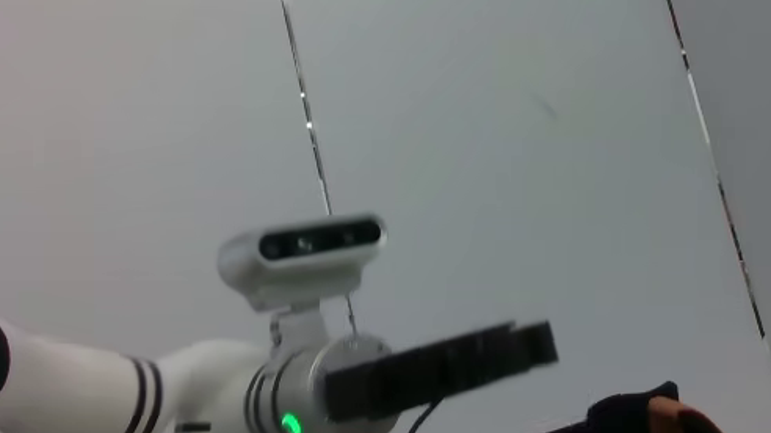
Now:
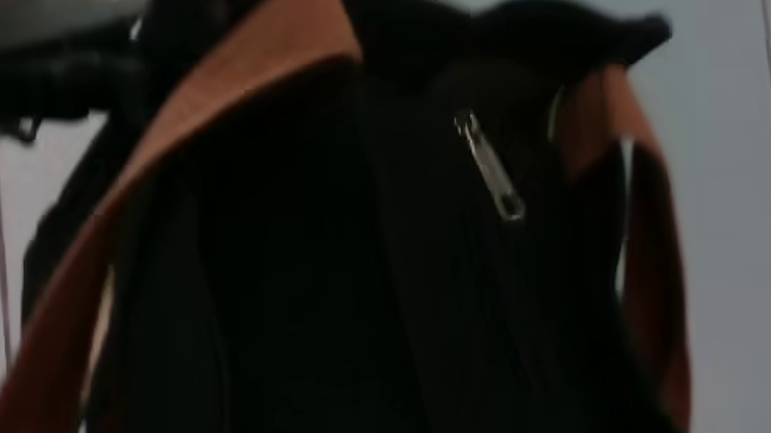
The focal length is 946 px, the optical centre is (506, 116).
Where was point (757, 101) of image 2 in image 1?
out of view
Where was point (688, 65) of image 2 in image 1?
out of view
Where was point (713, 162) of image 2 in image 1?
out of view
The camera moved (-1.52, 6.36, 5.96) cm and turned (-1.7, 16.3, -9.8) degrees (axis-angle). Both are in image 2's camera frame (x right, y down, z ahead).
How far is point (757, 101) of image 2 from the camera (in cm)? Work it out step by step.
Same point in image 1: out of view, so can't triangulate
Depth: about 67.2 cm
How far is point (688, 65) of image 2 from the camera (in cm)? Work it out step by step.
Same point in image 1: out of view, so can't triangulate
Depth: about 72.4 cm
